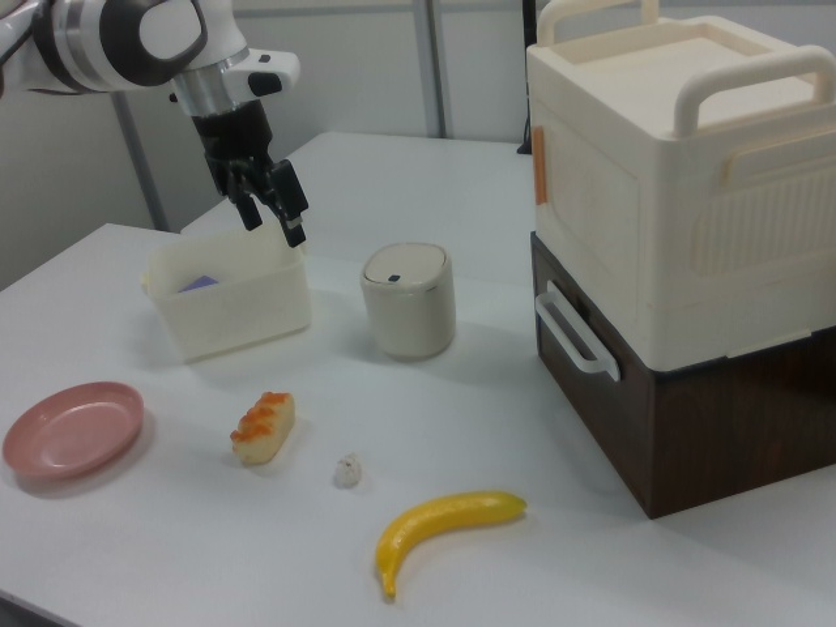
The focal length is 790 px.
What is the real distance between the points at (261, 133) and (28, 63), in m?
0.229
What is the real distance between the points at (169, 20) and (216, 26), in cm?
7.4
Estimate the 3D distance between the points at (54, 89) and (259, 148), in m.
0.204
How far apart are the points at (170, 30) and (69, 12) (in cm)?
8.6
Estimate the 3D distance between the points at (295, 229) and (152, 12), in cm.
27.5
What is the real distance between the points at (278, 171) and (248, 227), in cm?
14.4
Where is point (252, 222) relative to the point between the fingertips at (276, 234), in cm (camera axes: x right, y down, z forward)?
-3.3, -1.7, 2.4
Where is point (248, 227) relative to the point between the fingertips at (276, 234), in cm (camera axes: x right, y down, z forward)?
-3.7, -1.0, 2.3
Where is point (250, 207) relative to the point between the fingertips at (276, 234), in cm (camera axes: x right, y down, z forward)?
-3.4, -3.5, 1.6
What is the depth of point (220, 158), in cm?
85.0
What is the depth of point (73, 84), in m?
0.746
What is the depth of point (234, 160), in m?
0.848
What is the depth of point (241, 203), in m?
0.949
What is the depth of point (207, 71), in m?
0.788
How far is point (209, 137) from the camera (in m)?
0.838
